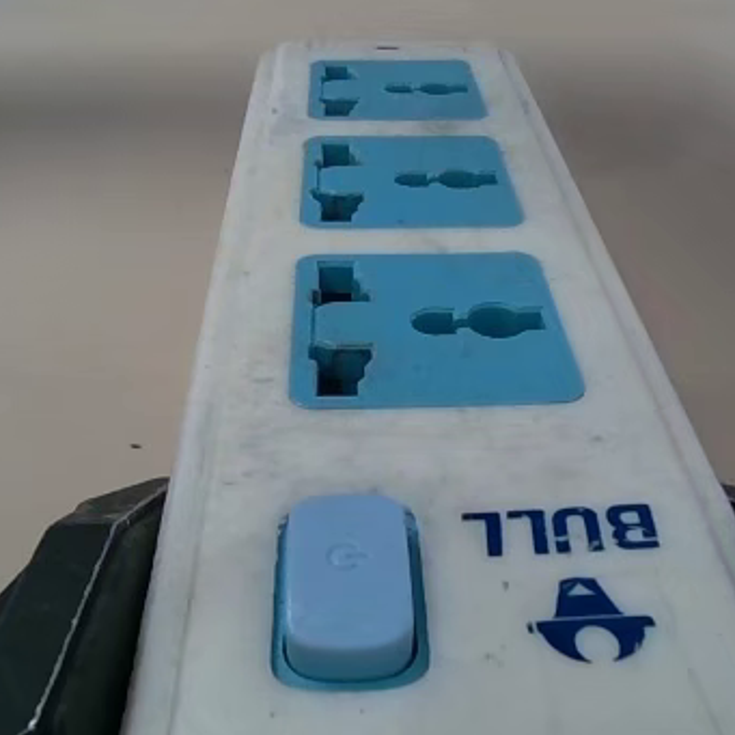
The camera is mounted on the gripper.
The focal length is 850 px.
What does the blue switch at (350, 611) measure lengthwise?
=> 0.6 inches
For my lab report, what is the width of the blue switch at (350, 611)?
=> 0.4 inches
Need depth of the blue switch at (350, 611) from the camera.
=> 2.6 inches
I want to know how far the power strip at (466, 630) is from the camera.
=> 2.7 inches
